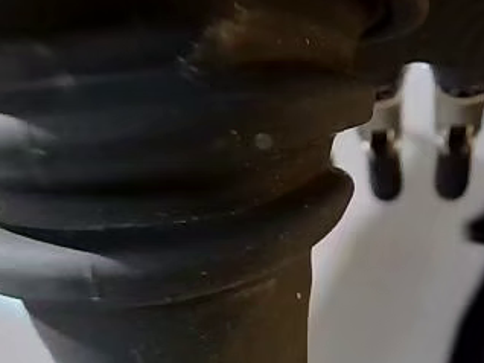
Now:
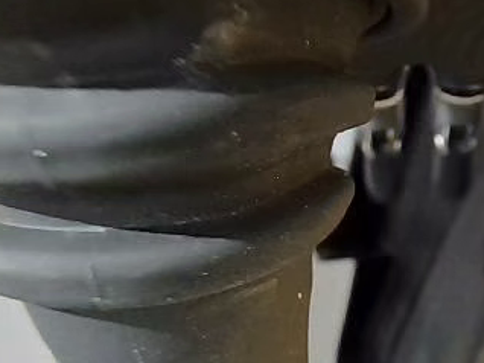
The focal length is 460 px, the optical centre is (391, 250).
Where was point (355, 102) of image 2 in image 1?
on the gripper
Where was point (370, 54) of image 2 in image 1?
on the gripper
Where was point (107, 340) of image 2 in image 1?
on the gripper
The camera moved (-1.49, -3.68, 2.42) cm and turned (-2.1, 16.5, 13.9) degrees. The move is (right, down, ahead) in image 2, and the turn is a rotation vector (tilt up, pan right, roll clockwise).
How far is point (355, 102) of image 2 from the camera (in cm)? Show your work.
Same point in image 1: it moves with the camera, so can't triangulate
Estimated depth ≈ 6.1 cm
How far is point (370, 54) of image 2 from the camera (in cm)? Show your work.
Same point in image 1: it moves with the camera, so can't triangulate
Estimated depth ≈ 7.6 cm
